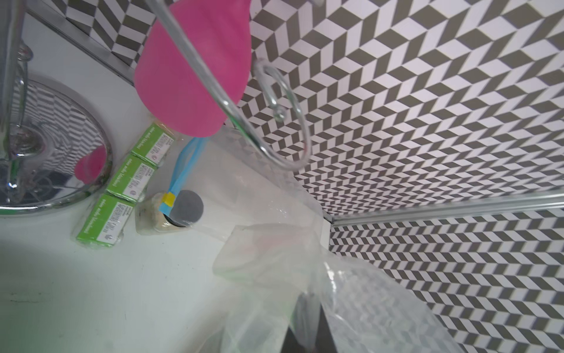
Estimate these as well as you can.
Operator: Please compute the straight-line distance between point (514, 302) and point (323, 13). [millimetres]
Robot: 657 millimetres
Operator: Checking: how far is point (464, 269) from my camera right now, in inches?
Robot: 19.9 inches
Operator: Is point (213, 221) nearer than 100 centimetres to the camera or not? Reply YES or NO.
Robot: YES
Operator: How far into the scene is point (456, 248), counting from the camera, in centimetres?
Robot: 53.0 centimetres
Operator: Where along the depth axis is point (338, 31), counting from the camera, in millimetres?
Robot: 238 millimetres
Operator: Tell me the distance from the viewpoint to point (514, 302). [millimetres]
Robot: 434 millimetres
